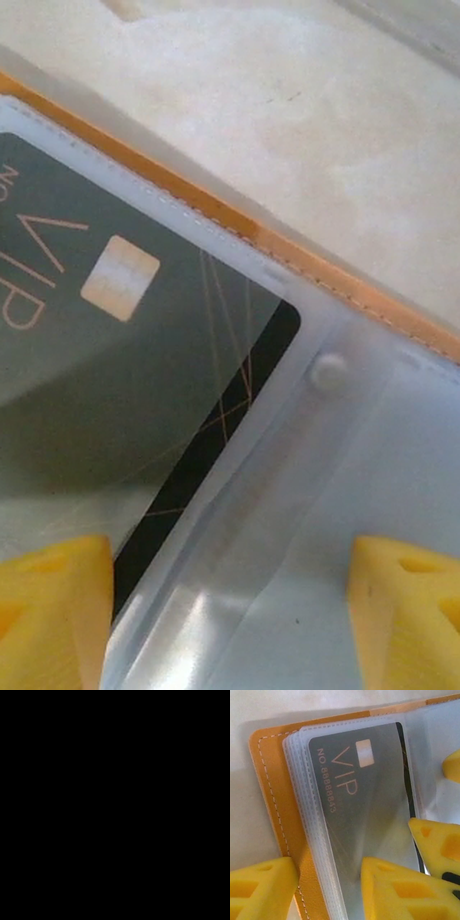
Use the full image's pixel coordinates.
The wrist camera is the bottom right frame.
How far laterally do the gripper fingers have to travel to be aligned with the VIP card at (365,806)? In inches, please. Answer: 0.7 inches right
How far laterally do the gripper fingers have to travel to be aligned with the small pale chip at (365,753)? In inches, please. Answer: 0.7 inches right
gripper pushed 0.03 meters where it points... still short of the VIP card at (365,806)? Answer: no
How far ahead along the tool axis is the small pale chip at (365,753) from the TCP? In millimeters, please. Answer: approximately 23 millimeters
